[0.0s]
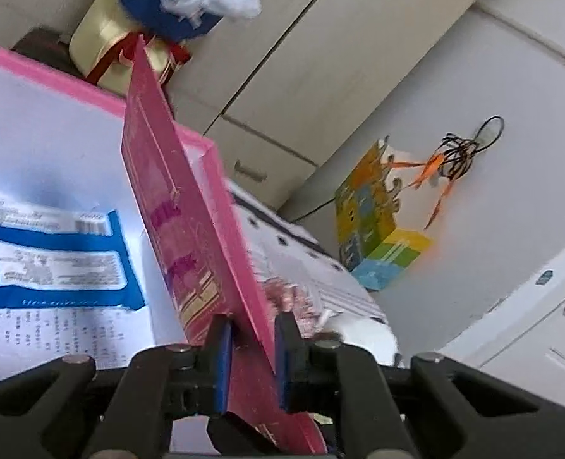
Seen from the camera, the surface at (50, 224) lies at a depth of 28.7 centimeters.
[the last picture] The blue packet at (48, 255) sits 27.1 centimeters from the camera.
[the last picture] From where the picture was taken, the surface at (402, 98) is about 119.8 centimeters away.
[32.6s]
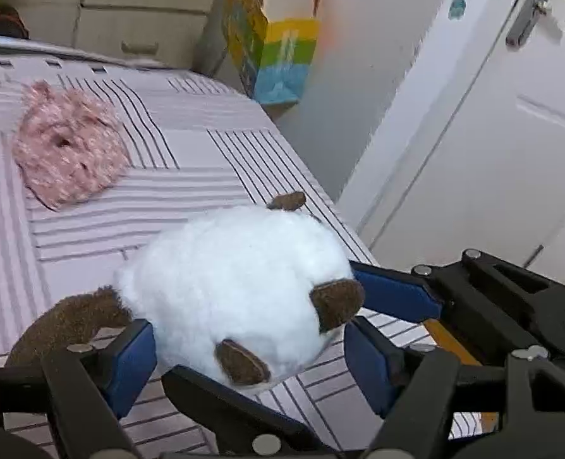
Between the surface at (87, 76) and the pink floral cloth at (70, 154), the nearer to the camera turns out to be the pink floral cloth at (70, 154).
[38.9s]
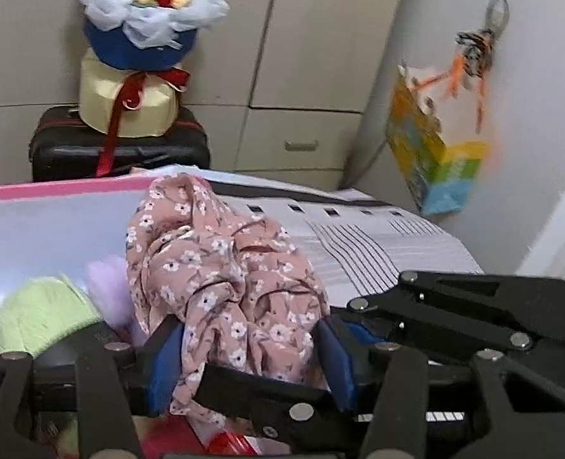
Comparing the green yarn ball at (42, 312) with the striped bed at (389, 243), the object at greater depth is the striped bed.
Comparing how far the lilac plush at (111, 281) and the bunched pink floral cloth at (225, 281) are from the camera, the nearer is the bunched pink floral cloth.
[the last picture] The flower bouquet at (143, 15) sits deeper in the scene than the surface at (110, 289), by 35.3 centimeters.
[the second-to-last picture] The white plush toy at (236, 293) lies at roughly 14.2 centimeters from the camera.
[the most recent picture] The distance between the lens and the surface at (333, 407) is 12.4 centimeters.
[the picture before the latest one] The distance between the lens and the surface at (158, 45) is 112.1 centimeters.
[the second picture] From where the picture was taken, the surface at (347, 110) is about 78.2 centimeters away.
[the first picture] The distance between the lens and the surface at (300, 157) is 127.4 centimeters.
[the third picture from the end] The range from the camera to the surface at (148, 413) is 7.1 centimeters.
